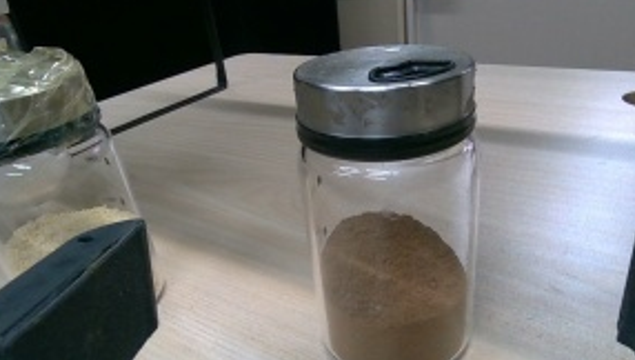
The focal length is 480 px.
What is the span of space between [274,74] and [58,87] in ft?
1.46

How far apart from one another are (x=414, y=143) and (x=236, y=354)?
117 millimetres

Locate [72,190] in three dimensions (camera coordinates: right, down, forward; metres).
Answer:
(-0.093, 0.004, 0.188)

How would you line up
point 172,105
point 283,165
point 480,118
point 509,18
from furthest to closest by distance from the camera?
1. point 509,18
2. point 172,105
3. point 480,118
4. point 283,165

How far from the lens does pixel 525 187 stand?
0.934ft

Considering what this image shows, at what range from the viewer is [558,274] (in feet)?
0.69

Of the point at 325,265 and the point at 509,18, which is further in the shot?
the point at 509,18

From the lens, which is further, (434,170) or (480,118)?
(480,118)

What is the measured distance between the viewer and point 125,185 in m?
0.21

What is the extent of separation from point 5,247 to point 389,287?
150 millimetres

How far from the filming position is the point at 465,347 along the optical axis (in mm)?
178

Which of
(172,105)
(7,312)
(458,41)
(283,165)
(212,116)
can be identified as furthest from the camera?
(458,41)

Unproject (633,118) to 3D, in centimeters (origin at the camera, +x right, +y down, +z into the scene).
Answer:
(24.1, -4.7, 35.7)

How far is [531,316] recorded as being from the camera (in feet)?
0.63

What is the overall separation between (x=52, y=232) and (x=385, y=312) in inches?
5.13

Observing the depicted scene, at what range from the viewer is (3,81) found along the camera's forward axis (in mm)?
176

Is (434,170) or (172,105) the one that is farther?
(172,105)

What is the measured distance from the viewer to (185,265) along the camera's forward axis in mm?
255

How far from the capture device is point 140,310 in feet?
0.29

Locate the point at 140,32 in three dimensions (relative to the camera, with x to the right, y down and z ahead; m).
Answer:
(-0.435, -0.365, 1.232)

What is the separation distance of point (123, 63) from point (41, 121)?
114.0 cm

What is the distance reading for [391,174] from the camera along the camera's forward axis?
0.447 feet

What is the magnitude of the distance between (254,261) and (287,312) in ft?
0.15
